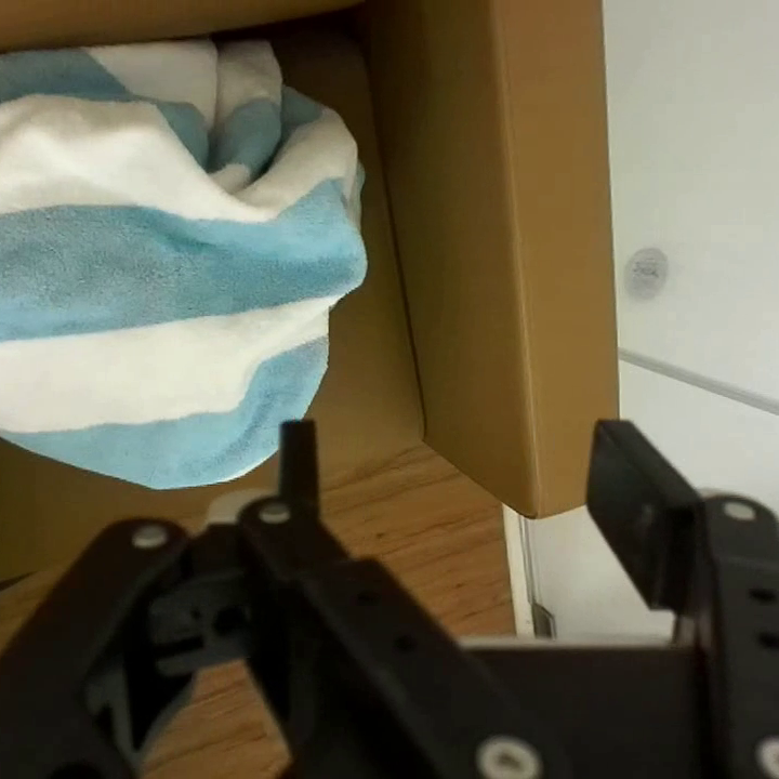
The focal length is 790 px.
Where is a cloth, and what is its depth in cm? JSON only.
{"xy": [128, 272], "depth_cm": 56.5}
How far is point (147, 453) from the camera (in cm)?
64.8
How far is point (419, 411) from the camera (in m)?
0.989
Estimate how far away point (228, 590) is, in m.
0.116
